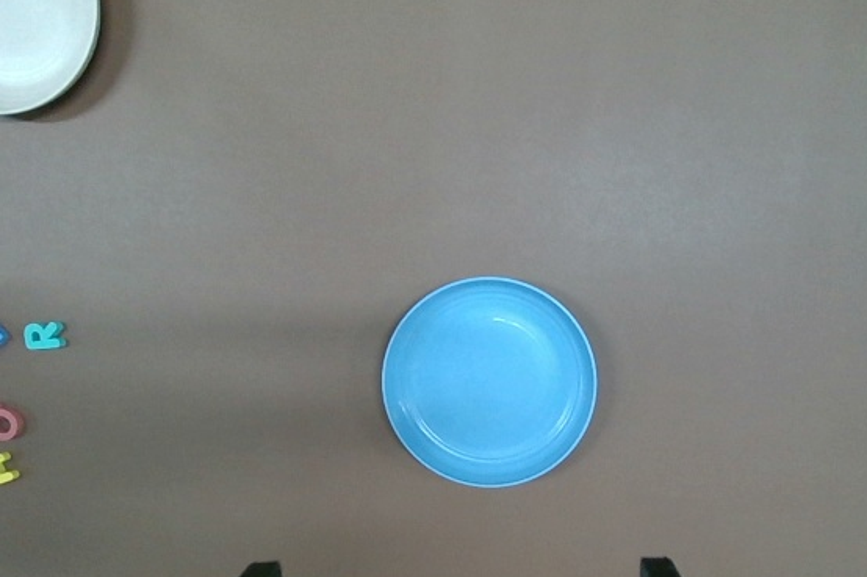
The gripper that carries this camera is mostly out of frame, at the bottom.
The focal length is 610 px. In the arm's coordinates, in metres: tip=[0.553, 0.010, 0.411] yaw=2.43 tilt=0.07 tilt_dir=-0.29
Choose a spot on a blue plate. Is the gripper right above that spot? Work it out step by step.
Blue plate: at (489, 382)
Going straight down, the gripper lands at: (515, 348)
Offset right in the picture ≈ -0.025 m
Offset up in the picture ≈ -0.032 m
Picture right, in the arm's axes = (cos(yaw), sin(yaw)) = (cos(2.43), sin(2.43)) = (-0.757, 0.653)
Picture up, in the arm's axes = (-sin(yaw), cos(yaw)) = (-0.653, -0.757)
Move = offset right × picture right + offset up × picture up = -0.025 × (-0.757, 0.653) + (-0.032) × (-0.653, -0.757) = (0.040, 0.008) m
Target = tip + move = (0.553, 0.010) + (0.040, 0.008) = (0.593, 0.018) m
Distance to move = √(0.040² + 0.008²) = 0.041 m
Lined up (within 0.02 m)? 0.041 ≥ 0.02, so no
